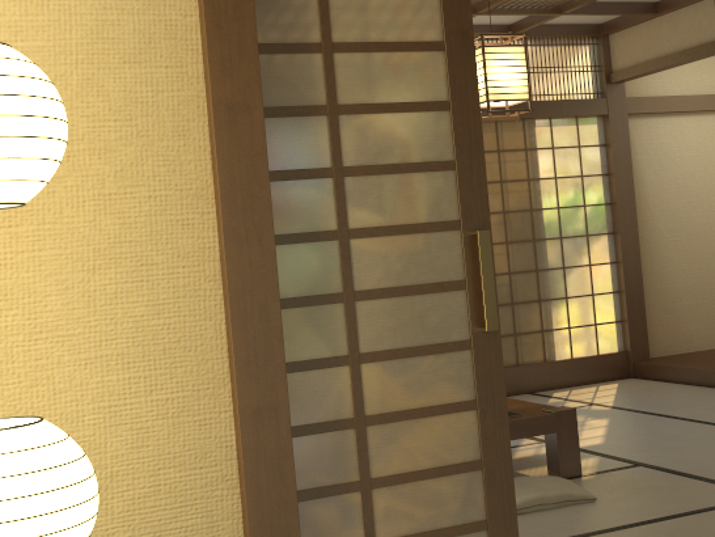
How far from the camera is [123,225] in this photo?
3.01 metres

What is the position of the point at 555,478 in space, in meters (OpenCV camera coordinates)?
(0.96, 1.01, 5.58)

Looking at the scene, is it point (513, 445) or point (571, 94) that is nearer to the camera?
point (513, 445)

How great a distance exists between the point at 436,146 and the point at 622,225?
6.53 metres

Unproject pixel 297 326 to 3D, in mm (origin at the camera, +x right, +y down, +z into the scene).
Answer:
(-167, 164, 3299)

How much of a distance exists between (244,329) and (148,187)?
442 mm

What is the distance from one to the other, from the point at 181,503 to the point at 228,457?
0.16 m

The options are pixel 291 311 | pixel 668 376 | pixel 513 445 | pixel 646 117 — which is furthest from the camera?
pixel 646 117

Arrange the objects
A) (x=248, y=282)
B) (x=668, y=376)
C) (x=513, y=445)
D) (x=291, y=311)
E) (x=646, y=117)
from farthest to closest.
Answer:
(x=646, y=117) > (x=668, y=376) > (x=513, y=445) > (x=291, y=311) > (x=248, y=282)

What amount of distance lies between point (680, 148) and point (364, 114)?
7.20 metres

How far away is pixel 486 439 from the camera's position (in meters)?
3.49

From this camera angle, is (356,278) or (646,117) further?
(646,117)

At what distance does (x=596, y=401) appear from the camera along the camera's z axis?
8523mm

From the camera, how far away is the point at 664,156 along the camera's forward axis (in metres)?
9.92

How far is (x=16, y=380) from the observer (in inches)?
115

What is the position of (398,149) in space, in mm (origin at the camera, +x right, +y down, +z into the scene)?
(122, -350, 3416)

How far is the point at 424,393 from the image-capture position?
3432 mm

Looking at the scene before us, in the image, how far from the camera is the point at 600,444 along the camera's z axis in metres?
6.80

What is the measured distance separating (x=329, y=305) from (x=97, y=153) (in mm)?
785

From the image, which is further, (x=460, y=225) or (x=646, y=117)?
(x=646, y=117)

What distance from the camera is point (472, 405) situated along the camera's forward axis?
348 centimetres

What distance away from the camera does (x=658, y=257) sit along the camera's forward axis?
9.89m

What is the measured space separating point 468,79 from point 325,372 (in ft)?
3.22
